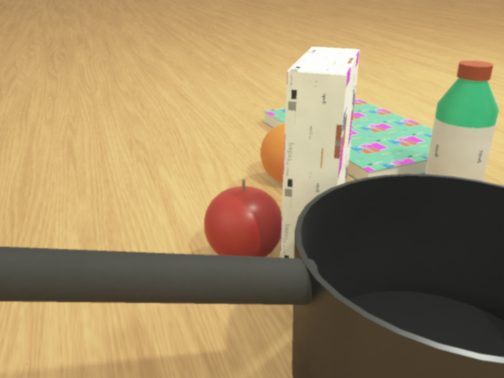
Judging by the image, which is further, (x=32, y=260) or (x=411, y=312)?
(x=411, y=312)

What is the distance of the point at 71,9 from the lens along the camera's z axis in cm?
213.6

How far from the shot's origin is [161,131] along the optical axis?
0.694 meters

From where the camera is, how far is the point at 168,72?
3.393 ft

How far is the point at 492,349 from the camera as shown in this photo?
0.310 meters

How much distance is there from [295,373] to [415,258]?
0.129 metres

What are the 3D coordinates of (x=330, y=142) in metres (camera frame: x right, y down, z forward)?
(0.049, -0.030, 0.314)

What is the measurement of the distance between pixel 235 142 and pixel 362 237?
1.127ft

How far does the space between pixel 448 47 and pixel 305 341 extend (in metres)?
1.276

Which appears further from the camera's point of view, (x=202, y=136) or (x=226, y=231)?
(x=202, y=136)

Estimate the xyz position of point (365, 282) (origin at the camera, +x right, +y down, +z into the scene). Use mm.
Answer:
(81, 66, 354)

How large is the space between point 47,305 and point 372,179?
241 mm

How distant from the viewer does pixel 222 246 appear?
14.81 inches

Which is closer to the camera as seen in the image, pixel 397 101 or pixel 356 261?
pixel 356 261

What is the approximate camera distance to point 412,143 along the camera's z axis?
60.5cm

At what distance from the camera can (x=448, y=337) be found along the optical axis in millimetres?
319

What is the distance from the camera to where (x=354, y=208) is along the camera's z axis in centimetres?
32.4
